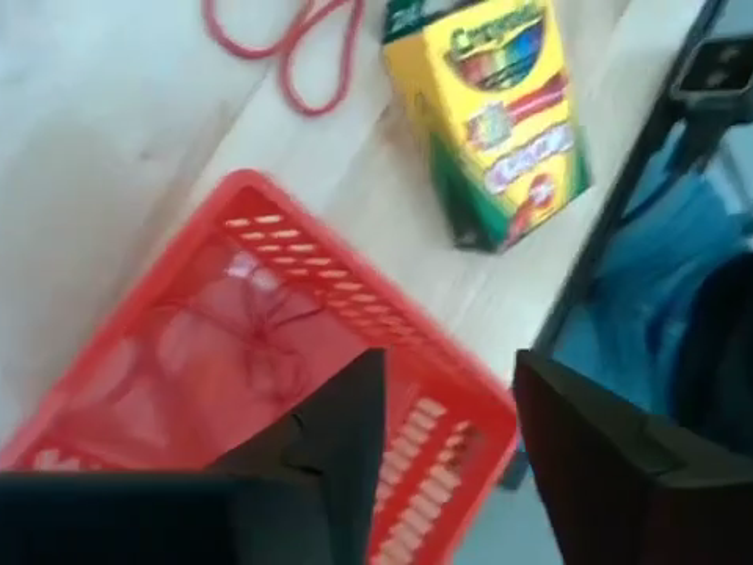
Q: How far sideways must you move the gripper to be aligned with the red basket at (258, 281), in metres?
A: 0.066 m left, roughly.
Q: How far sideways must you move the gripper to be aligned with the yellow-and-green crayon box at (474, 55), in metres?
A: 0.015 m right, roughly.
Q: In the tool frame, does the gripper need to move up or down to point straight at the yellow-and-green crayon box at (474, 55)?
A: Move up.
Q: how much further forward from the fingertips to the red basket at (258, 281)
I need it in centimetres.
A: Around 8.2 cm to go.
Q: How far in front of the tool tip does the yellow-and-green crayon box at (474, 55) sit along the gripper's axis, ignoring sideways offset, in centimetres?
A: About 11.7 cm along the axis.
